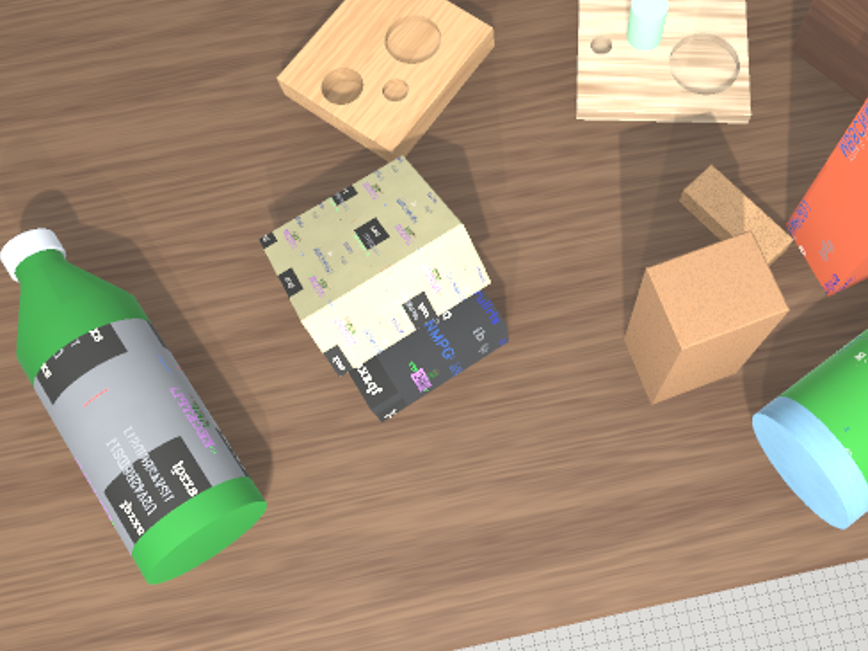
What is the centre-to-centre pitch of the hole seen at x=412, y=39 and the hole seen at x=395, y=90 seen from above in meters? 0.036
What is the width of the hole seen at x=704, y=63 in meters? 0.043
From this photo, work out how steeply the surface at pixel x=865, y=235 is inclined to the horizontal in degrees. 90
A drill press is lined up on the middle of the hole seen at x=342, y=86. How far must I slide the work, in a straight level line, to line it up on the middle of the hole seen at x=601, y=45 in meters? 0.159
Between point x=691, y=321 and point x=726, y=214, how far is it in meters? 0.149
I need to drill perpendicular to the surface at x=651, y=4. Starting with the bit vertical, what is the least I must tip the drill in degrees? 0
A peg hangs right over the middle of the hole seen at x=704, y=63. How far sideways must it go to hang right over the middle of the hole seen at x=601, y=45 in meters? 0.064
